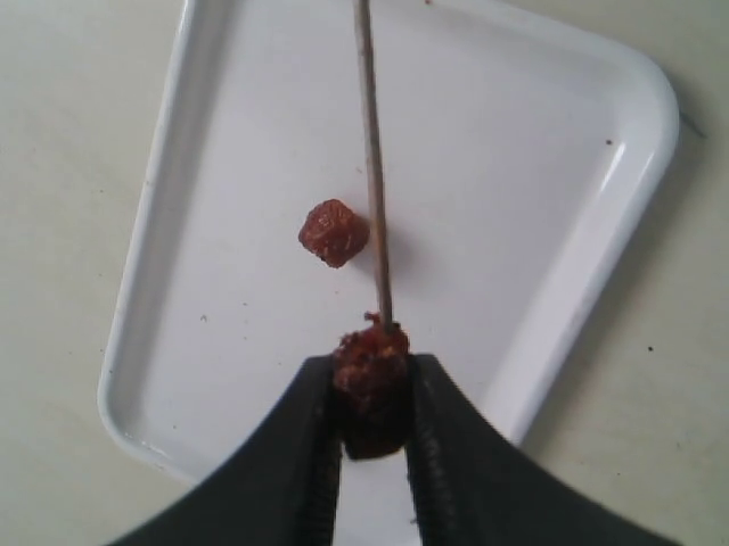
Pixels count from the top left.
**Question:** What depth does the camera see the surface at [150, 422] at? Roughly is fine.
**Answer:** The surface at [150, 422] sits about 29 centimetres away.

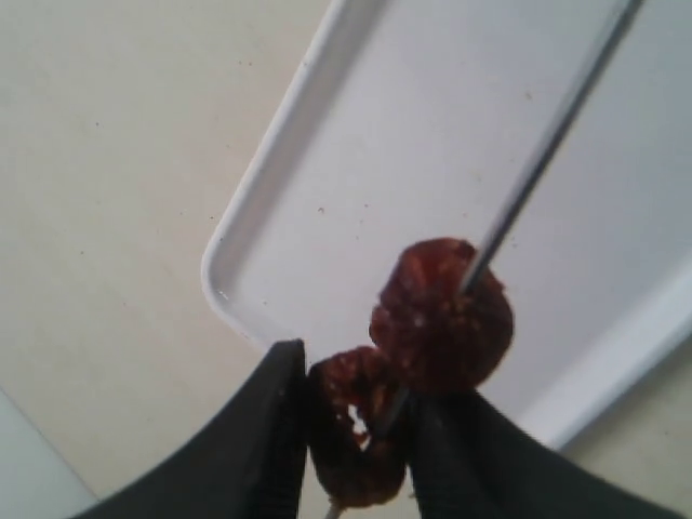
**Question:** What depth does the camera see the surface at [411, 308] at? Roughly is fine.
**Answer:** The surface at [411, 308] sits about 9 centimetres away.

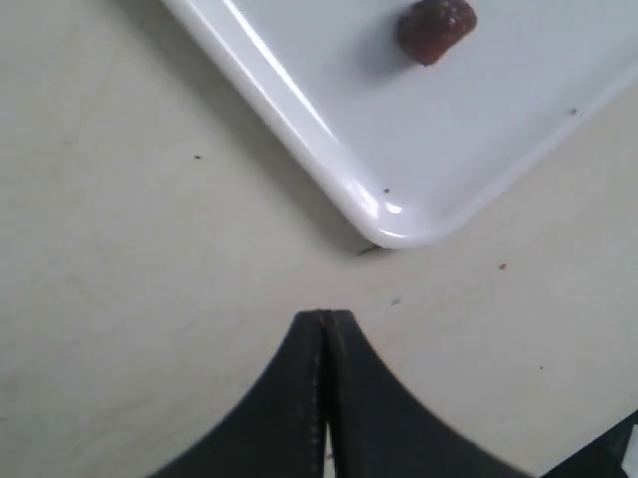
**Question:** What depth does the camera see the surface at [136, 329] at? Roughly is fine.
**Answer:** The surface at [136, 329] sits about 20 centimetres away.

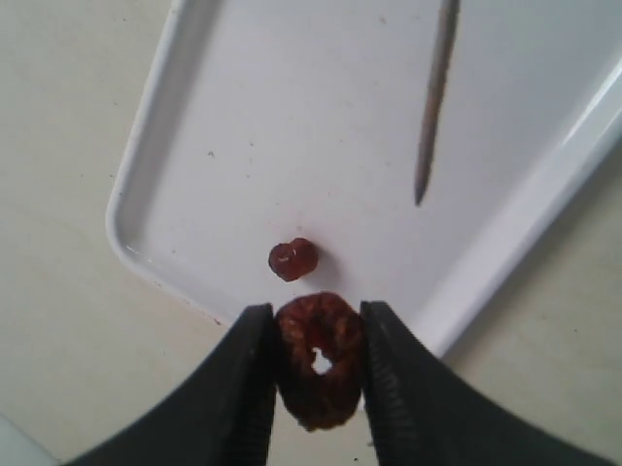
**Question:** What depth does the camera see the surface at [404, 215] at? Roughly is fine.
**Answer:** The surface at [404, 215] sits about 23 centimetres away.

